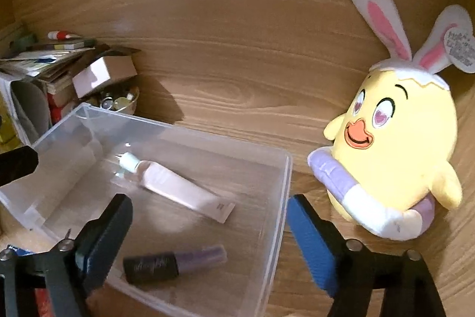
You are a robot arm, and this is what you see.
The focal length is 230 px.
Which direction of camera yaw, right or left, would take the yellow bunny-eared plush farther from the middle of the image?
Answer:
left
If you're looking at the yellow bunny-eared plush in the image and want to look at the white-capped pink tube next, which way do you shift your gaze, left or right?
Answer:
left
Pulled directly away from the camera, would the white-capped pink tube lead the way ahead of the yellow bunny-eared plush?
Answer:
yes
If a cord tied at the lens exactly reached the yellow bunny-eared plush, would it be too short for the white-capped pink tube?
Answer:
yes
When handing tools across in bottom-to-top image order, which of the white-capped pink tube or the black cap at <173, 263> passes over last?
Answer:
the white-capped pink tube
